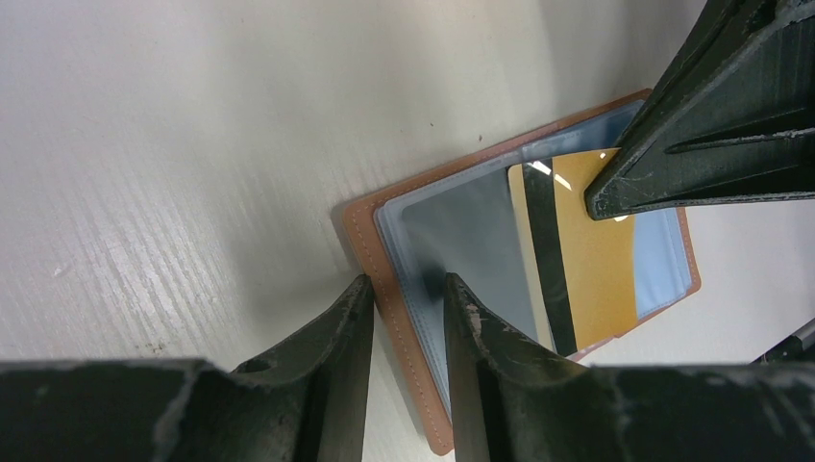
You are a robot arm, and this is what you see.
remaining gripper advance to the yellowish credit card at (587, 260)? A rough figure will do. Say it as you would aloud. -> twenty-one millimetres
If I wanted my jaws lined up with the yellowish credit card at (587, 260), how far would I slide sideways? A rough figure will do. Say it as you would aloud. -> seventy-five millimetres right
